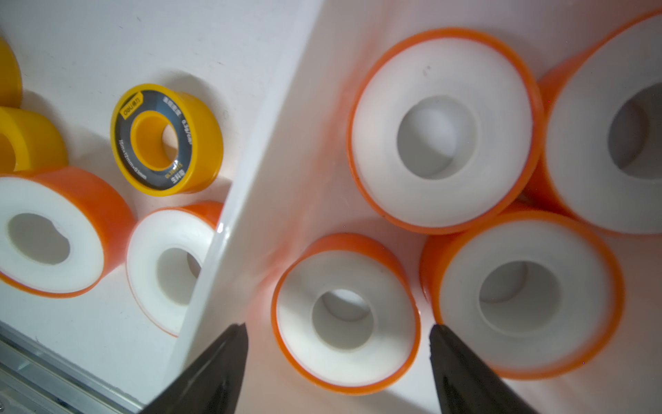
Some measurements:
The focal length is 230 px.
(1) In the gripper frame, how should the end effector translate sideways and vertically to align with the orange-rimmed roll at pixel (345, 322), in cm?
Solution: right: 0.7 and down: 2.6
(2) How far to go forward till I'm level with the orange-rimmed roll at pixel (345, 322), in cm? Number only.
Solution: 2.8
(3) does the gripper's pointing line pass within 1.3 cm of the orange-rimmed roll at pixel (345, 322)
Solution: nope
